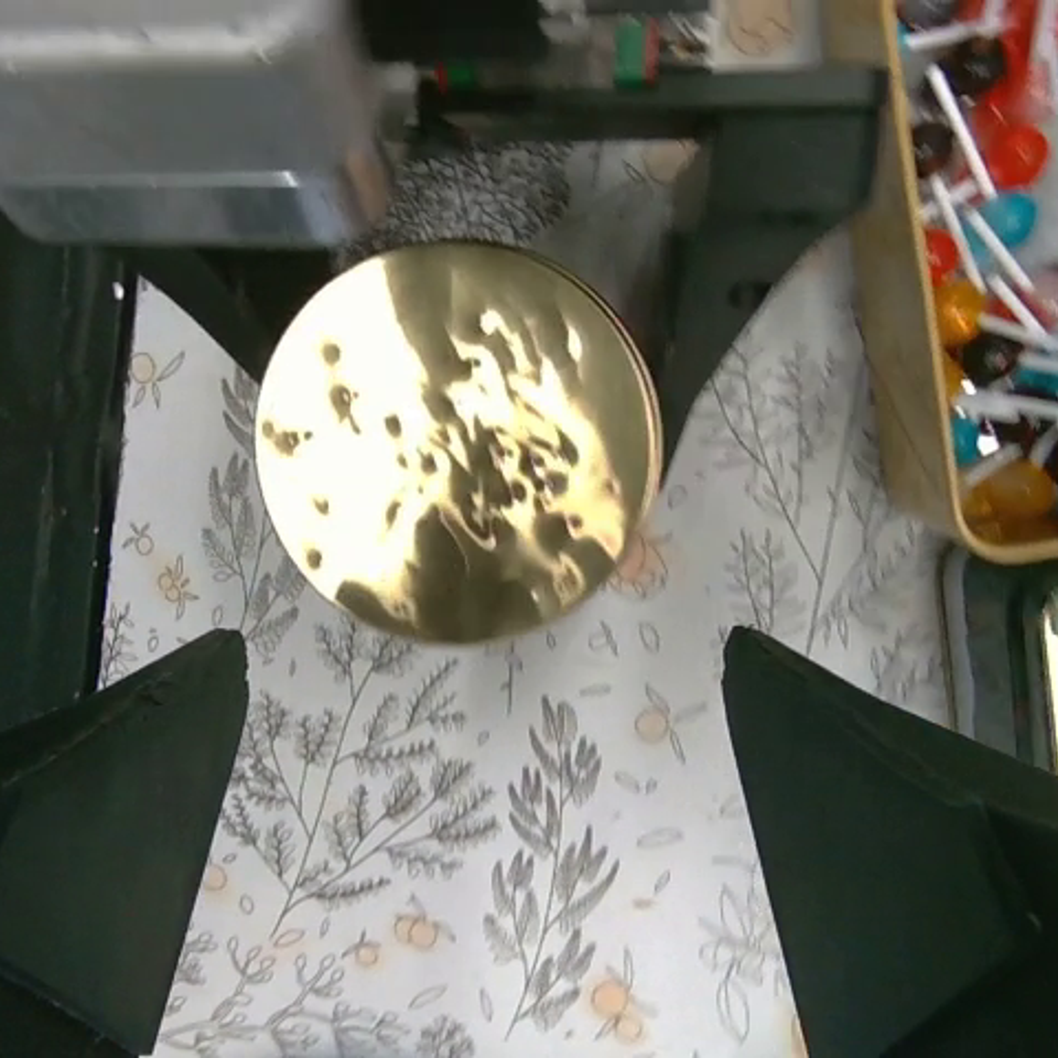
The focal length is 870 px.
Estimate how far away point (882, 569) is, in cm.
22.9
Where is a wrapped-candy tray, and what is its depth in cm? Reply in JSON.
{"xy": [1043, 243], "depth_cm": 20.8}
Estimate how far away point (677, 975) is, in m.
0.257
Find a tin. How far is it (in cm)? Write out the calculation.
Position in the image: (459, 439)
Endpoints: (256, 441), (660, 441)
Apparent span = 660 − 256 = 404 px
Actual span ≈ 8.1 cm
Distance from the camera = focal length × actual span / apparent span = 870 × 8.1 / 404 = 17.4 cm
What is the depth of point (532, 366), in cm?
16.7
